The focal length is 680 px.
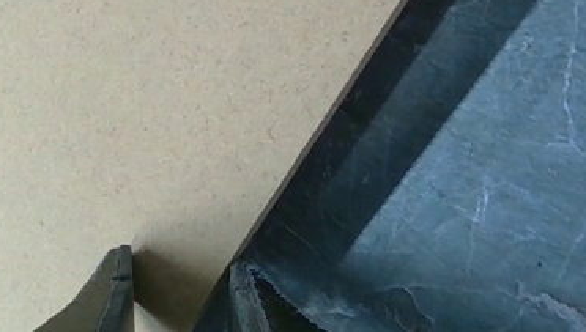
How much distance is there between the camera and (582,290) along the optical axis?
0.122 meters

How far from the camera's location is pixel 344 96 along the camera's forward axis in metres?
0.134

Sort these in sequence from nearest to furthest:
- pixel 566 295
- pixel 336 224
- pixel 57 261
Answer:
pixel 566 295 → pixel 336 224 → pixel 57 261

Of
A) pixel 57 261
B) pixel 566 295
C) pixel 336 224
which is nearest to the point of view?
pixel 566 295

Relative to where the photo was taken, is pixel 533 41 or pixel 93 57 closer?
pixel 533 41

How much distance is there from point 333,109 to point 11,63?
0.097 meters

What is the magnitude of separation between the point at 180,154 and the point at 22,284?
6.7 centimetres

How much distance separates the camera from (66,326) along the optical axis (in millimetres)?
93

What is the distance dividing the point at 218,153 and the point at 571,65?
0.222 feet

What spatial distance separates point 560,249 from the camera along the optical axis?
123 millimetres

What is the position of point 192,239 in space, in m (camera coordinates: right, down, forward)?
(-0.022, 0.016, 0.148)

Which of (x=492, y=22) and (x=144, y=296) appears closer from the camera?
(x=492, y=22)

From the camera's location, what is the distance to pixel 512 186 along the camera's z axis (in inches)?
5.01

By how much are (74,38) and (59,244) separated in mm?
53

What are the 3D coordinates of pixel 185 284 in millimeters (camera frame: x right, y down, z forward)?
(-24, 26, 150)

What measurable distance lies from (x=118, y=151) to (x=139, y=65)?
21 mm

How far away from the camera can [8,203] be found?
0.182m

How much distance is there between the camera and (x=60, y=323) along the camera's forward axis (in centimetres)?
9.5

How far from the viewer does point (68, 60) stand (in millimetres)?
168

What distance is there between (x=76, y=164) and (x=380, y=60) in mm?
79

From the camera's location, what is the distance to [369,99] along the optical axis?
141 mm

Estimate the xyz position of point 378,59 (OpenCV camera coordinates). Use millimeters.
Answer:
(16, -21, 140)
